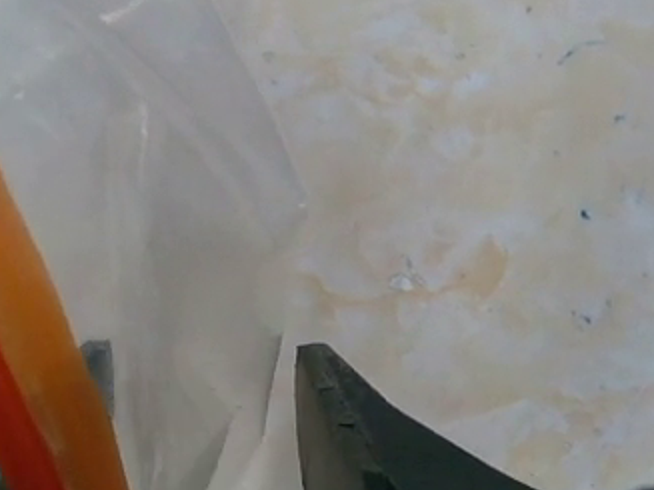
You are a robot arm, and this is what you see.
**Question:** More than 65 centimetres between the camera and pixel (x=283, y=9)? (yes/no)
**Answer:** no

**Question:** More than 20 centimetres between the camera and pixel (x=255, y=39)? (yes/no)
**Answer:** yes

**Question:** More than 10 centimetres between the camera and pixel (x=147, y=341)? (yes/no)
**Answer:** yes

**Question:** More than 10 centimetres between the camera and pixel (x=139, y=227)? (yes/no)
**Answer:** yes

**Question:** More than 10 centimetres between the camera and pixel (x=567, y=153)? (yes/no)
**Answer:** yes

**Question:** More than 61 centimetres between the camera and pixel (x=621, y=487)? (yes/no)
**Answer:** no

